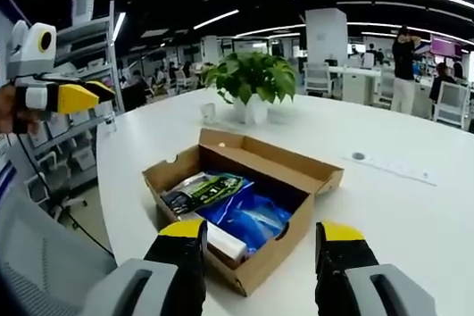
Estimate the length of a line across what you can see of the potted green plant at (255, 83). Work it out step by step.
True size ≈ 22.9 cm
Edge pixels: (231, 53), (269, 101)
Size in pixels = √((269 − 231)² + (101 − 53)²) = 61 px
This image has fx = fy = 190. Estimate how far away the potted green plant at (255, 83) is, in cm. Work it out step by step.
Depth = focal length × true size ÷ size in pixels = 190 × 22.9 ÷ 61 = 71.3 cm
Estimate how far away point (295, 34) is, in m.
5.23
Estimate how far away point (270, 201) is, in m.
0.29
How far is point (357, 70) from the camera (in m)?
2.90
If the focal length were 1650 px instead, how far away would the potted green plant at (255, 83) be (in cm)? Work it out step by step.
Depth = focal length × true size ÷ size in pixels = 1650 × 22.9 ÷ 61 = 619.4 cm
